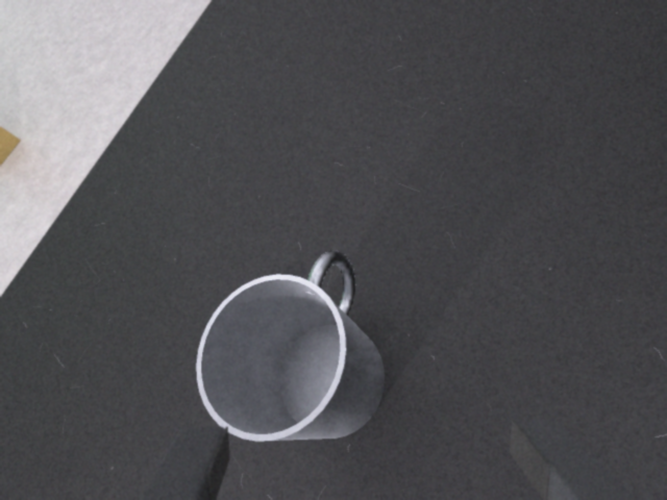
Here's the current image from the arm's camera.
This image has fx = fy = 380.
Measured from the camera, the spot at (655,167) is 30.1 centimetres away.
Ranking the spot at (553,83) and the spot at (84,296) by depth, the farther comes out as the spot at (84,296).
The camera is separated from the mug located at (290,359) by 31.9 centimetres.
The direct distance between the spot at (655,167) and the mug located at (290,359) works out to 33.2 centimetres.
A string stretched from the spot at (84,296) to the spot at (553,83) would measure 53.6 centimetres.
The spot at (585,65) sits 36.0 centimetres from the camera.
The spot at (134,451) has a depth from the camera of 33.0 centimetres.
